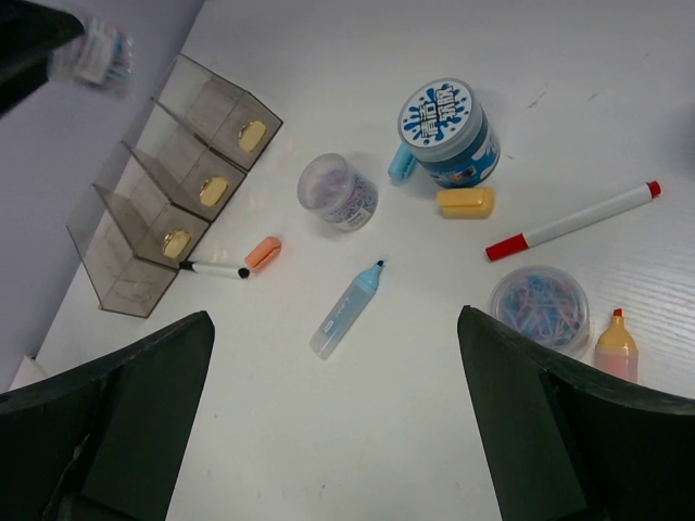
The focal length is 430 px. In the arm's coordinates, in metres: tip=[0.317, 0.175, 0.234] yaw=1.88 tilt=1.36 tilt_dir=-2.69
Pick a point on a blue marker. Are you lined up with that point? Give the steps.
Blue marker: at (361, 292)
Where the gripper would land if it went straight down: (496, 394)
Offset right in the image ~ -0.101 m
Offset up in the image ~ 0.095 m
Image right, in the arm's axes = (cos(yaw), sin(yaw)) = (cos(1.88), sin(1.88)) = (-0.304, 0.953)
Image up, in the arm's axes = (-sin(yaw), cos(yaw)) = (-0.953, -0.304)
Move = offset right * image right + offset up * image up = -0.101 * (-0.304, 0.953) + 0.095 * (-0.953, -0.304) = (-0.060, -0.125) m
Goal = tip + move = (0.317, 0.175) + (-0.060, -0.125) = (0.257, 0.050) m
Distance to move = sqrt((-0.060)**2 + (-0.125)**2) = 0.139 m
Lined up (within 0.02 m)? 0.139 >= 0.02, so no
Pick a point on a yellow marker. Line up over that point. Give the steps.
Yellow marker: at (462, 203)
Where the gripper would land if it went straight down: (496, 394)
Offset right in the image ~ 0.001 m
Offset up in the image ~ 0.149 m
Image right, in the arm's axes = (cos(yaw), sin(yaw)) = (cos(1.88), sin(1.88)) = (-0.304, 0.953)
Image up, in the arm's axes = (-sin(yaw), cos(yaw)) = (-0.953, -0.304)
Move = offset right * image right + offset up * image up = 0.001 * (-0.304, 0.953) + 0.149 * (-0.953, -0.304) = (-0.142, -0.044) m
Goal = tip + move = (0.317, 0.175) + (-0.142, -0.044) = (0.175, 0.131) m
Distance to move = sqrt((-0.142)**2 + (-0.044)**2) = 0.149 m
Lined up before moving (within 0.02 m)? 0.149 >= 0.02, so no
